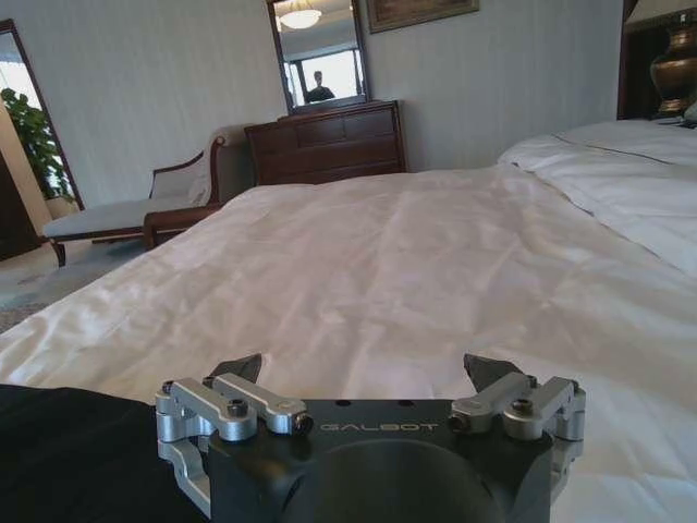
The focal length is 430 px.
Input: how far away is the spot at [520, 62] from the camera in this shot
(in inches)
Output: 123 in
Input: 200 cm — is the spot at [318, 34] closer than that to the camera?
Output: No
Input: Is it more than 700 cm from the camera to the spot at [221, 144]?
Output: No
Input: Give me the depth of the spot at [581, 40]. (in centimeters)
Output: 300 cm
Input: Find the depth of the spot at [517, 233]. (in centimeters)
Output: 78 cm
